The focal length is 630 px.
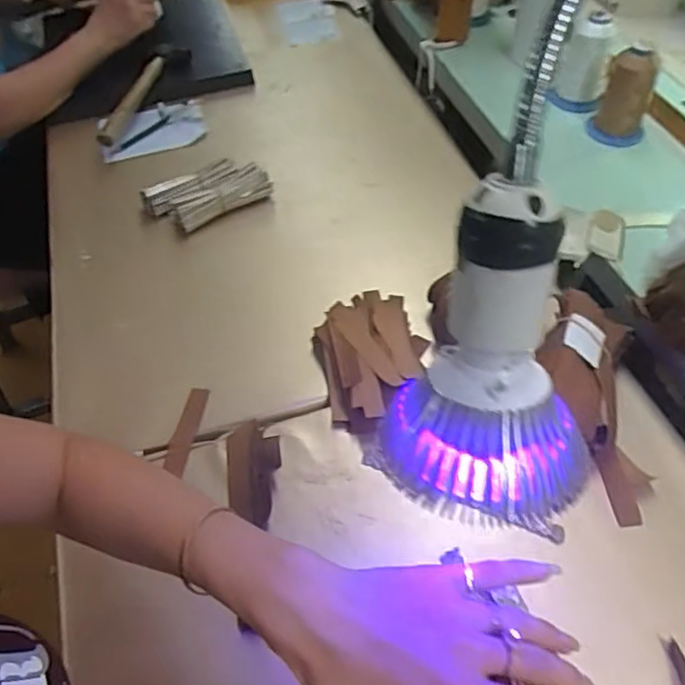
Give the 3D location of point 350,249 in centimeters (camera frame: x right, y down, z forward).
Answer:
(0.9, -10.7, 72.6)

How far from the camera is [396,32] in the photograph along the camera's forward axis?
97.9 cm

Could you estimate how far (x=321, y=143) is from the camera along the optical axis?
2.741 ft

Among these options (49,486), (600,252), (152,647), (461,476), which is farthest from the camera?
(600,252)

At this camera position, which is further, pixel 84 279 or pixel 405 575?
pixel 84 279

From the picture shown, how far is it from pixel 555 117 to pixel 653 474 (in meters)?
0.473

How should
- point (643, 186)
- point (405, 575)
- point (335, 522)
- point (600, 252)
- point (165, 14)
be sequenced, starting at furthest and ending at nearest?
point (165, 14), point (643, 186), point (600, 252), point (335, 522), point (405, 575)

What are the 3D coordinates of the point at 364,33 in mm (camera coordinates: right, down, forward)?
(35, -490, 1000)

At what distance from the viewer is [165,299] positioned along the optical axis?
69.3 cm

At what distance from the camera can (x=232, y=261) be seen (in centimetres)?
72.6

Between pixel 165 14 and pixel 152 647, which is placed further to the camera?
pixel 165 14

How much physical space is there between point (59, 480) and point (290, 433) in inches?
8.36

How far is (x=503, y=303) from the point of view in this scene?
23.0cm

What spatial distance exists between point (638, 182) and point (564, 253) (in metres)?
0.228

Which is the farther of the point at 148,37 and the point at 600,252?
the point at 148,37

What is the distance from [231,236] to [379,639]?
0.534 metres

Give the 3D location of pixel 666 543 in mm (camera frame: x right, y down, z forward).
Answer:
(255, 158, 496)

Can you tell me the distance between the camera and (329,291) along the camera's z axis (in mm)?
696

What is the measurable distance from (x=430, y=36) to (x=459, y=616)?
2.778ft

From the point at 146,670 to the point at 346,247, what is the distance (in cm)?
46.4

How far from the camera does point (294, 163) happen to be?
0.815 metres

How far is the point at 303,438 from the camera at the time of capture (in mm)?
563

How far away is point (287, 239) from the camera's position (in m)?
0.731
